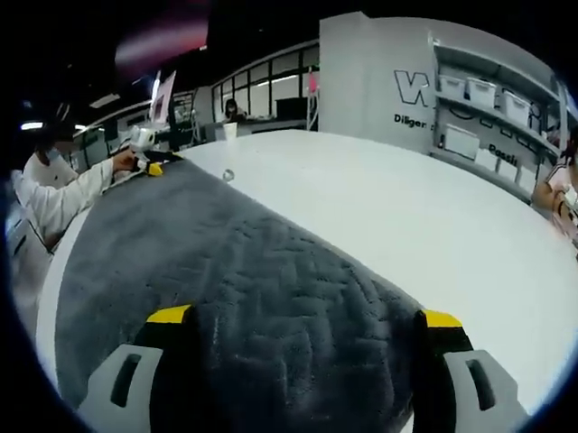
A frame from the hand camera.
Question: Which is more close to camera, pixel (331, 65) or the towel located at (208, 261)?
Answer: towel located at (208, 261)

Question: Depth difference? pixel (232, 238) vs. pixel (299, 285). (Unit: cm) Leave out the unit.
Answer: 4.5

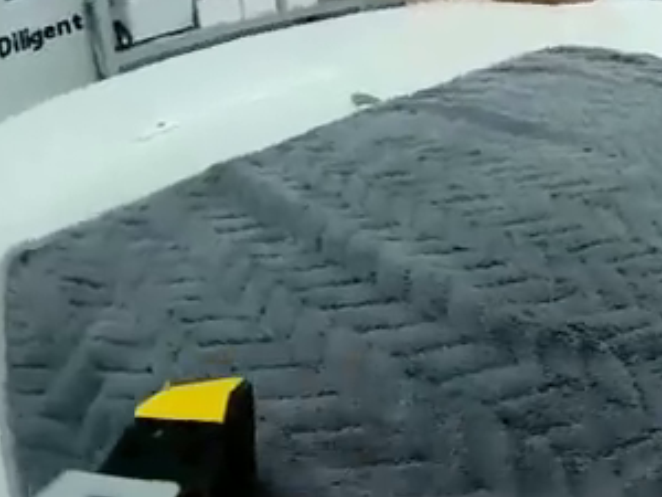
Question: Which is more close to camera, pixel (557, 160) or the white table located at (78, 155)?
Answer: pixel (557, 160)

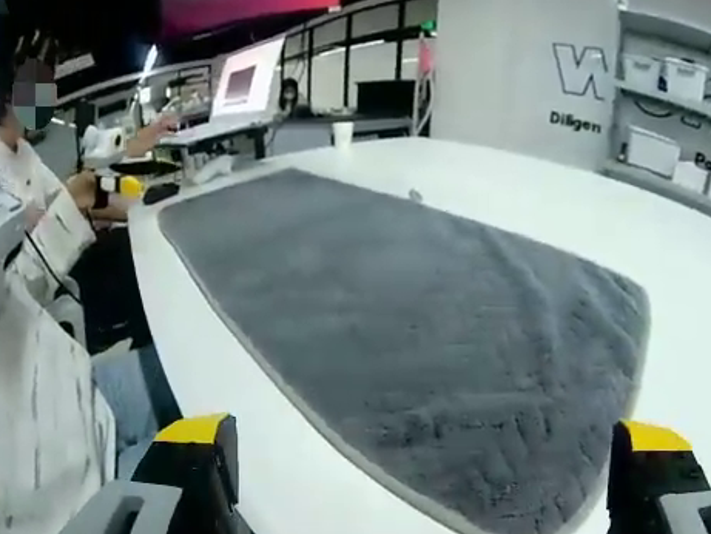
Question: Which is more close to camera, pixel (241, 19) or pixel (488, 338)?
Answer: pixel (488, 338)

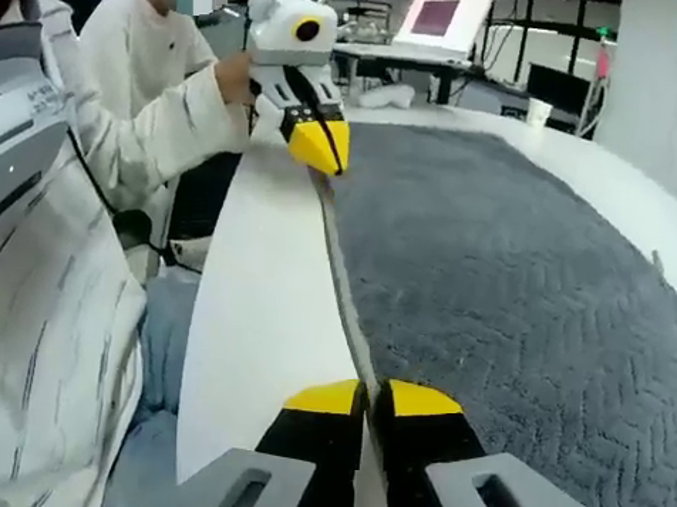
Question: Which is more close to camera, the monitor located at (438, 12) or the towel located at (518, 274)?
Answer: towel

